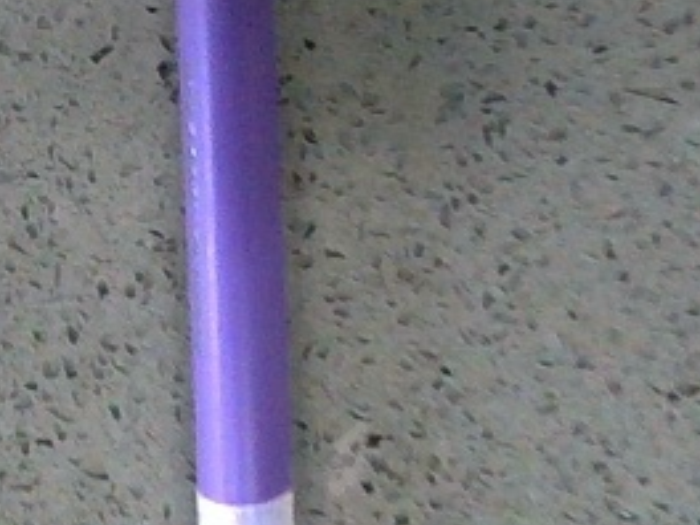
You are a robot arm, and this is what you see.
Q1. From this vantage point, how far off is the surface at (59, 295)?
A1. 170 millimeters

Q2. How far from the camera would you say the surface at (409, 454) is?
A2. 177 millimeters

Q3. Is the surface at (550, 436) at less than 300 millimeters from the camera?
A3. Yes

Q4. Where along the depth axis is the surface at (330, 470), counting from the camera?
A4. 176 millimeters

